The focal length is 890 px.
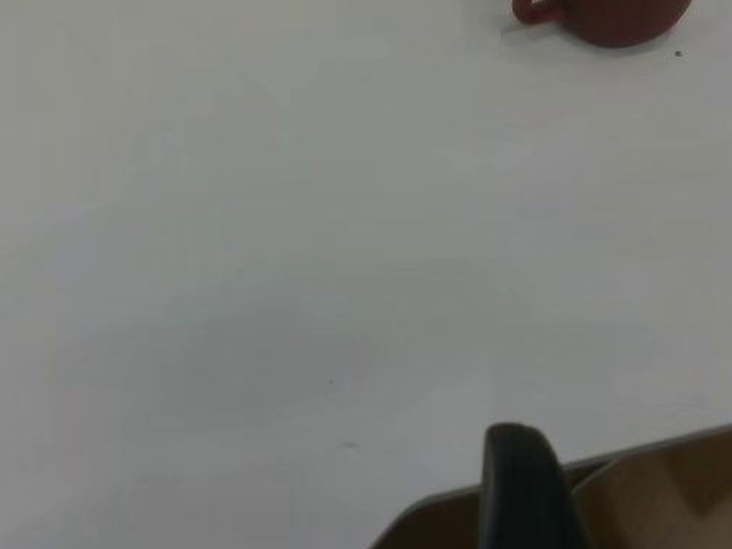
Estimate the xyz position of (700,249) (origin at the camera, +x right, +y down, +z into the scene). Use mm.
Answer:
(193, -14, 527)

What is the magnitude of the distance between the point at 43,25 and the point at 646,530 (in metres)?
1.051

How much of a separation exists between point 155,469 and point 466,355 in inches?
6.82

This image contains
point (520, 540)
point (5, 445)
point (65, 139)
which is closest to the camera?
point (520, 540)

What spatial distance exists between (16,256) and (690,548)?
3.516ft

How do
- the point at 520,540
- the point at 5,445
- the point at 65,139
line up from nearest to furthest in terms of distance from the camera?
the point at 520,540
the point at 5,445
the point at 65,139

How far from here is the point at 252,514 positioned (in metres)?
0.442

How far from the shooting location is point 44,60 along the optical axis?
565mm

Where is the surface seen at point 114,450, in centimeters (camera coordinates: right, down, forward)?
(-12.7, 8.9, 45.3)

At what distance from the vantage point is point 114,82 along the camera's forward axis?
1.838ft

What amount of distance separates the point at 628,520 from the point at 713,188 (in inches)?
33.25

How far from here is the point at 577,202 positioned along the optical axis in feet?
1.763

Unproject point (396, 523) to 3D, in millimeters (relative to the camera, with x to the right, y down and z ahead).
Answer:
(15, 125, 449)

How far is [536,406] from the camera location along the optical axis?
0.476 m

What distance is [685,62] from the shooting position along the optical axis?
23.31 inches

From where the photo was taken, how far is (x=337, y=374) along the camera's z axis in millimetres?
478

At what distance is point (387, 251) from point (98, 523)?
211 mm

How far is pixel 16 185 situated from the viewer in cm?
52.1

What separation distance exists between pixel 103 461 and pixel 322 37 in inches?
11.92

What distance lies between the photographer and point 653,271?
51.8 centimetres

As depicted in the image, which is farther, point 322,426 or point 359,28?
point 359,28

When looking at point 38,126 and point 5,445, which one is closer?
point 5,445

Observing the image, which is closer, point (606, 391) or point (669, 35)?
point (606, 391)
